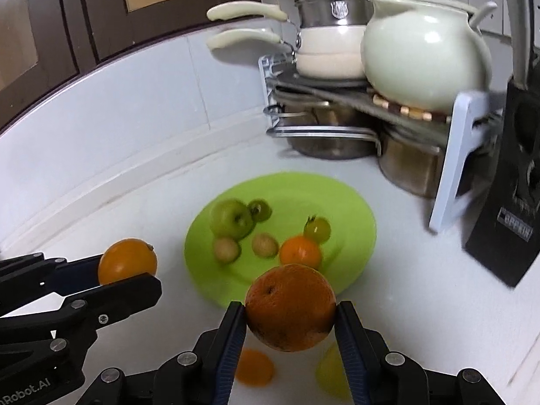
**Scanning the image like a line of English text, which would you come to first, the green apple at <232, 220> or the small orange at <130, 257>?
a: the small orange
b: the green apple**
a: the small orange

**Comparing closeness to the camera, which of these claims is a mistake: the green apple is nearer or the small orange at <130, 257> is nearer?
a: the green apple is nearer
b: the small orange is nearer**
a: the green apple is nearer

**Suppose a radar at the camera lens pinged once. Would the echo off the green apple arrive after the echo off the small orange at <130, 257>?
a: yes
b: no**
a: yes

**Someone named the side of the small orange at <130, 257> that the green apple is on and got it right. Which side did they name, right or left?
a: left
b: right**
b: right

